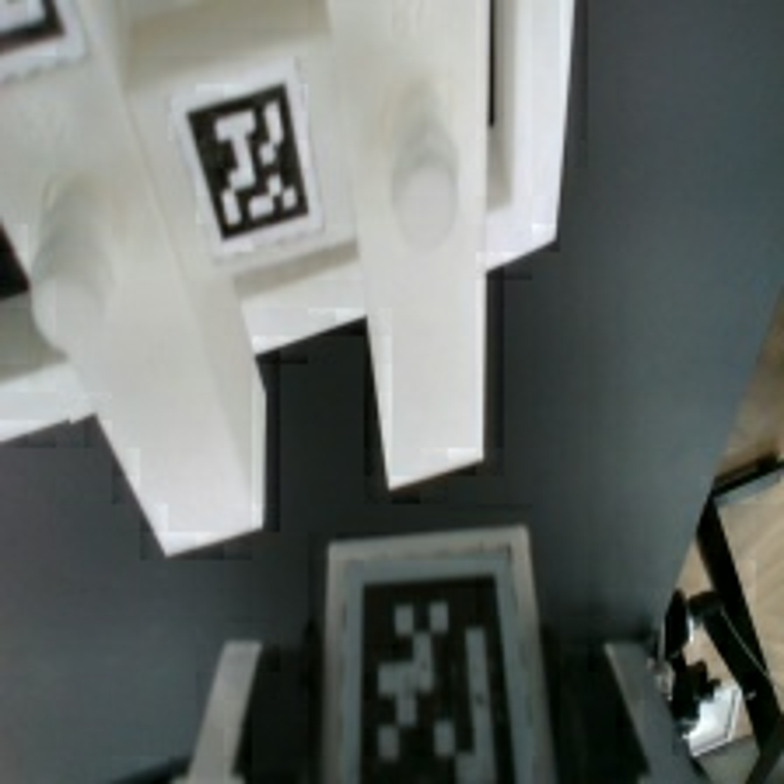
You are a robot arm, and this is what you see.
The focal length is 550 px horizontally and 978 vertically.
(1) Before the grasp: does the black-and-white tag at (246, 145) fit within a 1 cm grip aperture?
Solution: Nope.
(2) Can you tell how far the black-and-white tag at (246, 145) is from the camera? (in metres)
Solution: Approx. 0.12 m.
